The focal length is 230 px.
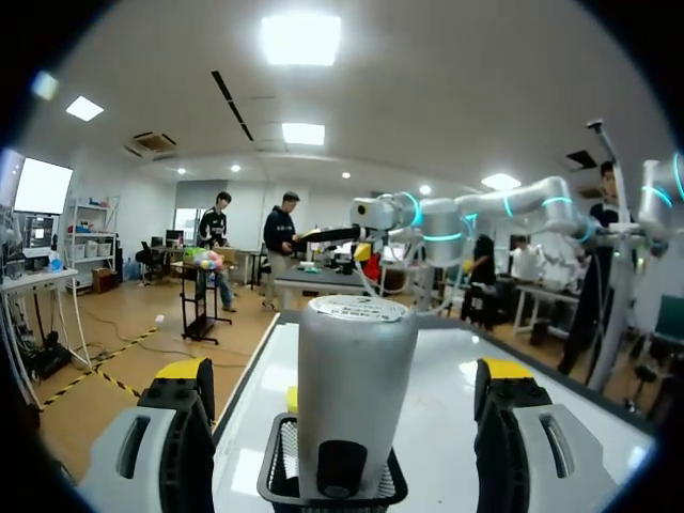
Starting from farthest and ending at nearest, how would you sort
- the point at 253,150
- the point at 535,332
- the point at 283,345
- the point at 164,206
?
the point at 164,206 → the point at 253,150 → the point at 535,332 → the point at 283,345

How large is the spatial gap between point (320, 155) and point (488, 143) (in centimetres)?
276.8

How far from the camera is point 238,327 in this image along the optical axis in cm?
235.9

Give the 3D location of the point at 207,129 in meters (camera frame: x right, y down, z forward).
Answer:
(-2.057, -1.980, 2.436)

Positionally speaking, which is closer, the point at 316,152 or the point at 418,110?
the point at 418,110

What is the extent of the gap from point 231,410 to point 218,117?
3.276m

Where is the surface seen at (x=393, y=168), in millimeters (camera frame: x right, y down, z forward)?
(870, -1789, 3915)

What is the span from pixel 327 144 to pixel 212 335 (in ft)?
10.212

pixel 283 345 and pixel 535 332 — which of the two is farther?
pixel 535 332

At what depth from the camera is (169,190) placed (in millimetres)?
4099

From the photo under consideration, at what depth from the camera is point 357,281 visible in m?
1.763

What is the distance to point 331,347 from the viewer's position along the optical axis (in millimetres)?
70

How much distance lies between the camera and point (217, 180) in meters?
4.454

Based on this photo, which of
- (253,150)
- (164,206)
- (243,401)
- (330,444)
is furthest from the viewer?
(164,206)

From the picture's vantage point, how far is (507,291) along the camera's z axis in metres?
2.293

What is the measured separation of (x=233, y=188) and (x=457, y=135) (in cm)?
461.8

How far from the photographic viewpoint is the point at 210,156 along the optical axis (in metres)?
3.322

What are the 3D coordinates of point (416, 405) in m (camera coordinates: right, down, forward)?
(0.105, 0.216, 0.285)

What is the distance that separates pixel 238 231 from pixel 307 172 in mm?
1968

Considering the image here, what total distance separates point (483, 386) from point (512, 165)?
13.465 feet

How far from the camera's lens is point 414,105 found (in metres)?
1.982

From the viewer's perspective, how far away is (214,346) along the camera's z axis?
1.772 meters

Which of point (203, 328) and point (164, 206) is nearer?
point (203, 328)
